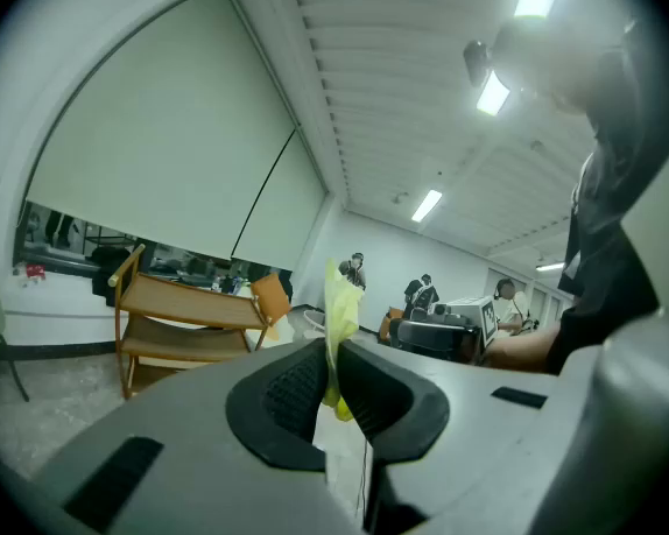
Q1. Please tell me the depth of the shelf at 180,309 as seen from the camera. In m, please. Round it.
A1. Around 0.59 m

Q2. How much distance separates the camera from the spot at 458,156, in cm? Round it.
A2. Around 171 cm

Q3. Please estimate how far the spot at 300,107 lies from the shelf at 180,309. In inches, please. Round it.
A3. Around 87 in

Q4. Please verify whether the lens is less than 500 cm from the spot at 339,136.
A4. Yes

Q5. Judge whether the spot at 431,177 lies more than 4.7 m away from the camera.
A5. No

